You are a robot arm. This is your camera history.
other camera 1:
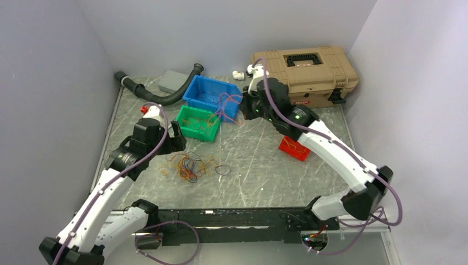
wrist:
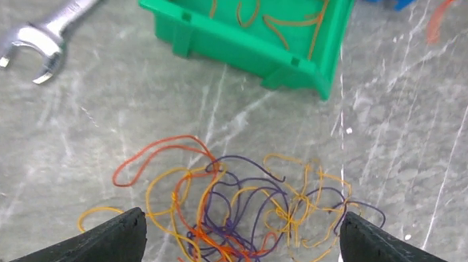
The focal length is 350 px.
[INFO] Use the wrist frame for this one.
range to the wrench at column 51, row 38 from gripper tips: 26 cm.
